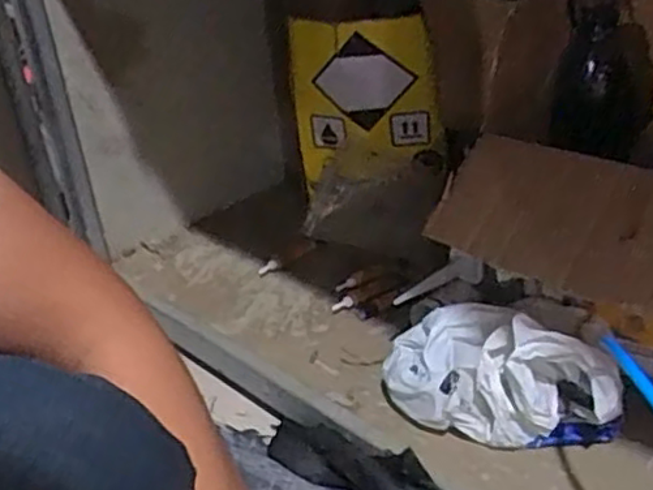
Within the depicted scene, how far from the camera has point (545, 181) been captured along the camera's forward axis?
0.66 m

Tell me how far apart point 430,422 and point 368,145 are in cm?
42.5

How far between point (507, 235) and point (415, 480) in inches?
8.61

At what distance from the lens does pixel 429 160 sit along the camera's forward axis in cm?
100.3

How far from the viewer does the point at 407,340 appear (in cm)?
75.7

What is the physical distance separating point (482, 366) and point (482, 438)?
0.06m

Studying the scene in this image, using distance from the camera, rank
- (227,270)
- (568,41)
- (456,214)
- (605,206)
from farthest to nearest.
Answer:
(227,270)
(568,41)
(456,214)
(605,206)

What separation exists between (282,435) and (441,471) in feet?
0.53

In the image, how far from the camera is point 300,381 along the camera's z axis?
78.1 centimetres

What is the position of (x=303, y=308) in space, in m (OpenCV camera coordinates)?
(-0.027, 0.074, 0.909)

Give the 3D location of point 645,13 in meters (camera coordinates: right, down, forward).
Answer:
(0.311, -0.226, 0.763)

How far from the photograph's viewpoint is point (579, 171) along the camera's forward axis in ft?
2.12

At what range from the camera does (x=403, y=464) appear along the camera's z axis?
25.55 inches

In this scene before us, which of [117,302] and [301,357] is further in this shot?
[301,357]

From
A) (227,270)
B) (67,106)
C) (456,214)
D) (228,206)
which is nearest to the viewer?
(456,214)

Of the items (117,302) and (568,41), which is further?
(568,41)

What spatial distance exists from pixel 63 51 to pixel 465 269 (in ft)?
1.69

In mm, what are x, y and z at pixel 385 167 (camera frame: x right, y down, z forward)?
(76, -100, 1009)

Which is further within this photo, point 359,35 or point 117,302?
point 359,35

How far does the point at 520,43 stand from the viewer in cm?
84.8

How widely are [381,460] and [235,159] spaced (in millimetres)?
553

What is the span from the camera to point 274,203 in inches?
42.64

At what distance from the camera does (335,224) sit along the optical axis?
1039 mm
